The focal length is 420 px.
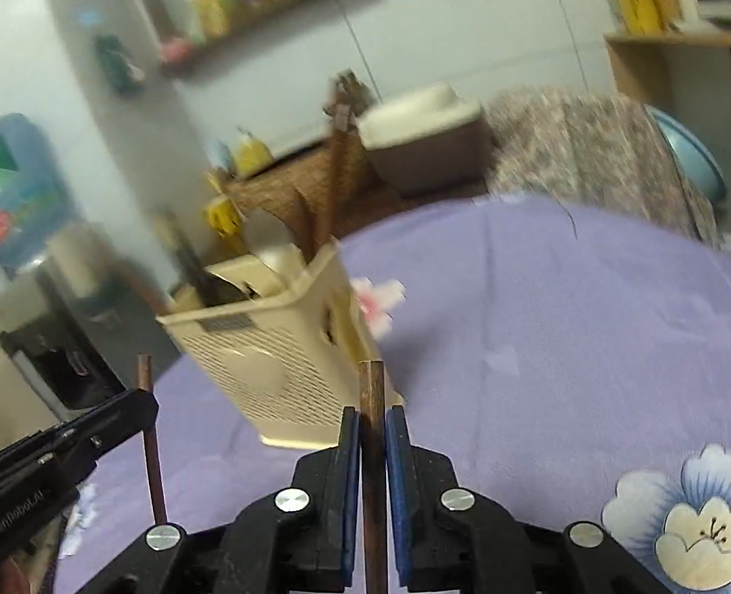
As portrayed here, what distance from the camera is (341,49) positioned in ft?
3.392

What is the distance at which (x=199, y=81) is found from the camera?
1123 mm

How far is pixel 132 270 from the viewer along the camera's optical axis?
98.0cm

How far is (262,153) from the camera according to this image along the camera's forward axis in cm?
119.0

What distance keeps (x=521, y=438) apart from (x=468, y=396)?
0.206 feet

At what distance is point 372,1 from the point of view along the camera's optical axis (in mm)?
944

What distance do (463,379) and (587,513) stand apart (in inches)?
6.26

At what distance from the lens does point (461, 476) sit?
0.261 metres

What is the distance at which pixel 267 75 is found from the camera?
3.592 feet

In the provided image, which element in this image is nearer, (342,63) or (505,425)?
(505,425)

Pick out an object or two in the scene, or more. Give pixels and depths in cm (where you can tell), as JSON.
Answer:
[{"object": "water dispenser", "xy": [11, 192]}, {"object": "holder", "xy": [275, 349], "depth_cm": 26.5}]

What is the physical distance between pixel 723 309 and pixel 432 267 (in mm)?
333

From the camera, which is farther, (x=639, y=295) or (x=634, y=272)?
(x=634, y=272)

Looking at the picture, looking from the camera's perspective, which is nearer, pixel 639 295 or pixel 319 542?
pixel 319 542

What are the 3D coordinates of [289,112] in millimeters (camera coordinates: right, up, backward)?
(-228, 554, -1154)

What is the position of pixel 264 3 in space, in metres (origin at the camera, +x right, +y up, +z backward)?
(-0.276, 0.801, -0.907)

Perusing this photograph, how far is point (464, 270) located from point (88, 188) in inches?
39.21

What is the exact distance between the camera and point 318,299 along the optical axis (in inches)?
9.69
